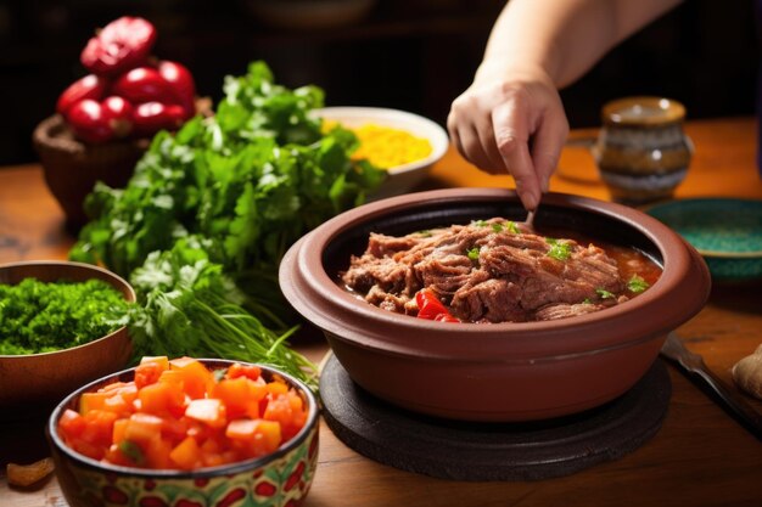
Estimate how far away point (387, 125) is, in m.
1.693
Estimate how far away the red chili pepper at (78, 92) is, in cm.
162.1
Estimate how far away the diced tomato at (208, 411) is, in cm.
115.5
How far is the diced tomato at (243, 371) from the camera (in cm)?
120.2
